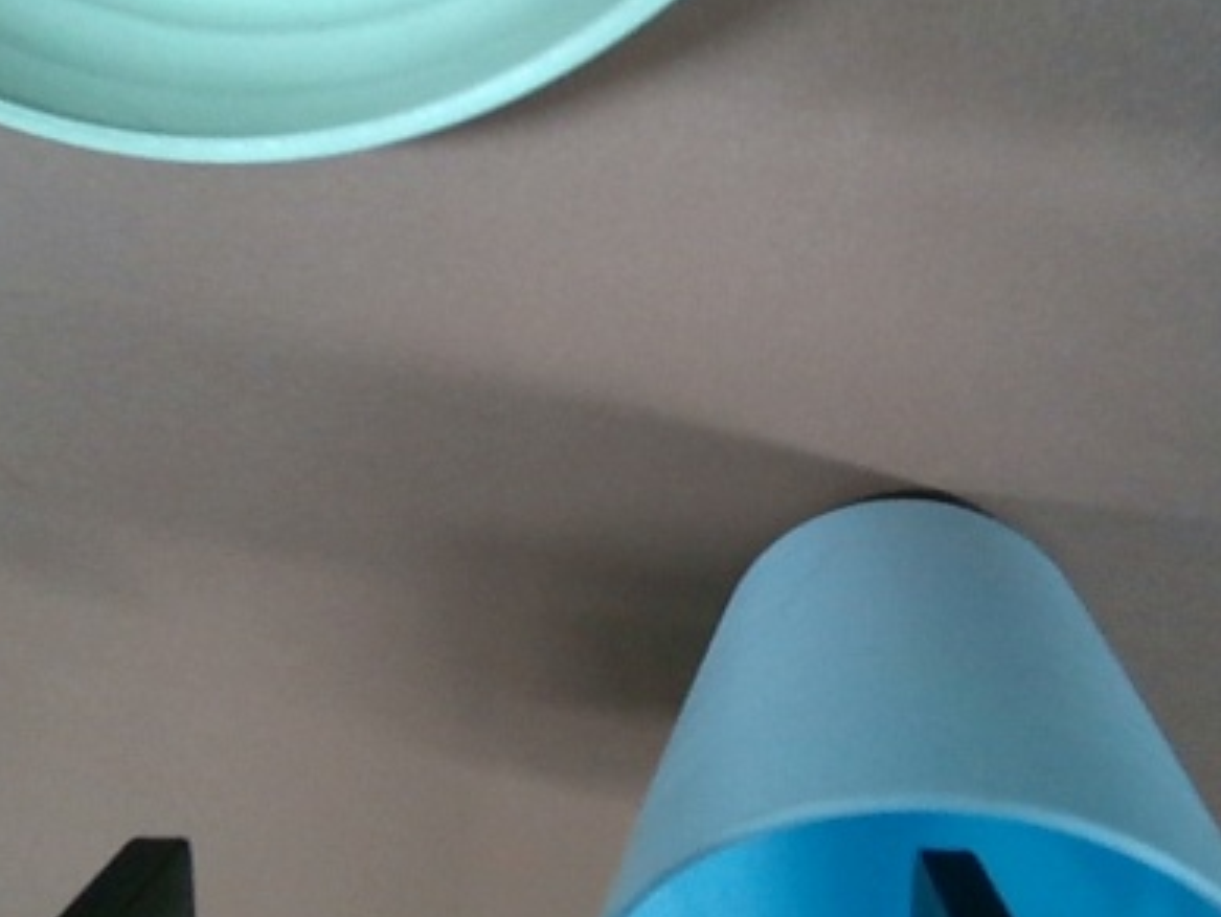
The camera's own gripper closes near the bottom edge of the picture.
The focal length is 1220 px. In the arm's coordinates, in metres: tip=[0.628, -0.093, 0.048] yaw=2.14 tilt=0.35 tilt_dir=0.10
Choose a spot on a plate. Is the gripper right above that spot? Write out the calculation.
Plate: pixel (221, 1)
Spot straight below the gripper: (618, 696)
Error right in the image ≈ -0.049 m
Error up in the image ≈ 0.114 m
Image right, in the arm's axes = (cos(yaw), sin(yaw)) = (cos(2.14), sin(2.14)) = (-0.539, 0.842)
Image up, in the arm's axes = (-sin(yaw), cos(yaw)) = (-0.842, -0.539)
Move = error right × image right + error up × image up = -0.049 × (-0.539, 0.842) + 0.114 × (-0.842, -0.539) = (-0.070, -0.103) m
Goal = tip + move = (0.628, -0.093) + (-0.070, -0.103) = (0.558, -0.196) m
Distance to move = √((-0.070)² + (-0.103)²) = 0.125 m
Lined up (within 0.02 m)? 0.125 ≥ 0.02, so no
